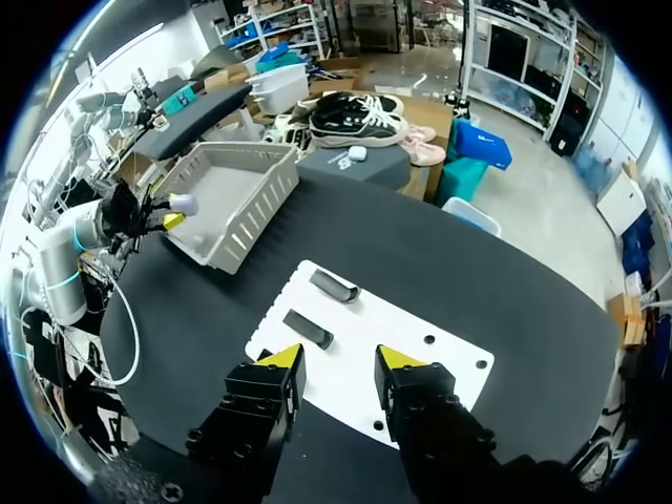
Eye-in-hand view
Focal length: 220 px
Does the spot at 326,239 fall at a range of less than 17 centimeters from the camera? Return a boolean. False
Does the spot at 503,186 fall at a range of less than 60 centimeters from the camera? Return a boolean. False
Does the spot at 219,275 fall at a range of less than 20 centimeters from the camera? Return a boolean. False
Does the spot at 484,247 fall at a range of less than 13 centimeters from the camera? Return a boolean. False
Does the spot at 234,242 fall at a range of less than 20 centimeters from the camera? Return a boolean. False
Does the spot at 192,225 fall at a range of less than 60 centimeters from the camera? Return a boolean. True
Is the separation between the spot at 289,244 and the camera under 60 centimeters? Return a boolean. True
